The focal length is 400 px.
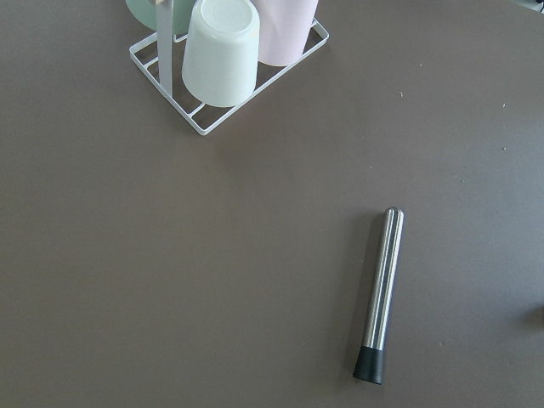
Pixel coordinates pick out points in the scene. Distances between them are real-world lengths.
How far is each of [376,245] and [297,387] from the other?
193 millimetres

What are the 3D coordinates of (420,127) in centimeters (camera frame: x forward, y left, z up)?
(55.5, -20.8, 11.1)

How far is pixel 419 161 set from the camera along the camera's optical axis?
0.541m

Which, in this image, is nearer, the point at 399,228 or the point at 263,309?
the point at 263,309

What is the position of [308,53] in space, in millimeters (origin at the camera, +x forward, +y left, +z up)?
(535, -50, 206)

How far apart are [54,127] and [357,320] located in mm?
409

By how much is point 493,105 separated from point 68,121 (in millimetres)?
586

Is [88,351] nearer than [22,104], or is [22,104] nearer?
[88,351]

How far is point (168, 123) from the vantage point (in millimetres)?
469

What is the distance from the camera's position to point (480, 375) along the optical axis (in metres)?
0.490

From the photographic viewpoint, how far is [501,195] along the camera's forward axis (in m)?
0.561

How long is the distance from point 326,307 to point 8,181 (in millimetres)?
372

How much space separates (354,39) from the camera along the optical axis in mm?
563

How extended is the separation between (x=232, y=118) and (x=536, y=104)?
0.486 m

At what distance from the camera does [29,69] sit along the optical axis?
445 mm

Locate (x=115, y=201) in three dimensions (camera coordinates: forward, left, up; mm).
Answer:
(434, 172, 6)

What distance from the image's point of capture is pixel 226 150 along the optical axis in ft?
1.569

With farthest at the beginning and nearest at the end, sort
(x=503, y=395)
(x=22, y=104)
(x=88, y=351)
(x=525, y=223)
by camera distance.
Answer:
(x=525, y=223) → (x=503, y=395) → (x=22, y=104) → (x=88, y=351)

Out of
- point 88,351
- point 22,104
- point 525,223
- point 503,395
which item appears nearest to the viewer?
point 88,351

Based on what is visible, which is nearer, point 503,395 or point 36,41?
point 36,41

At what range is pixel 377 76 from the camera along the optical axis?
558mm

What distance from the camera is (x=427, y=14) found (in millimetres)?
607

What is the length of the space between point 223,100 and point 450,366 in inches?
16.22
